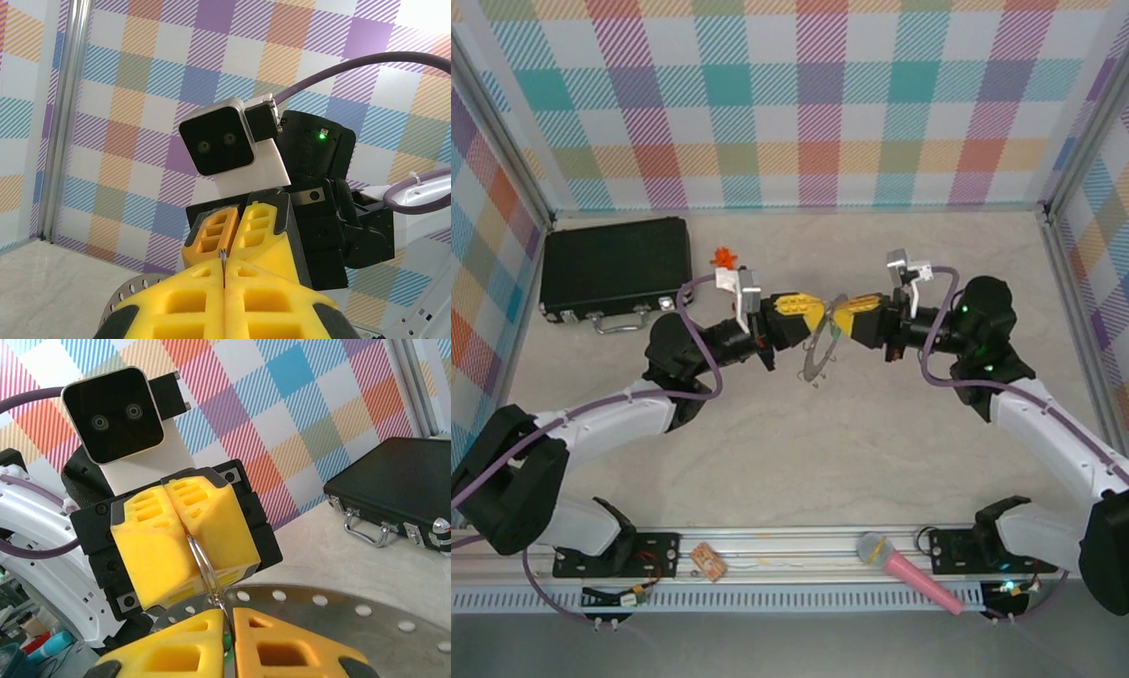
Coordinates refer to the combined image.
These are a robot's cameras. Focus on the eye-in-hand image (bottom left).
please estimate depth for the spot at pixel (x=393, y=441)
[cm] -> About 67.9 centimetres
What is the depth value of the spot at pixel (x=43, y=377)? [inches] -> About 25.1 inches
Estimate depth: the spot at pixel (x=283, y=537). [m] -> About 0.723 metres
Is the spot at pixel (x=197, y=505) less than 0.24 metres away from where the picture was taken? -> Yes
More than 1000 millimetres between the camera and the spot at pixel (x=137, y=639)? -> No
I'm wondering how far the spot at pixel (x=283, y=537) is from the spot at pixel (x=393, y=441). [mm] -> About 316 millimetres
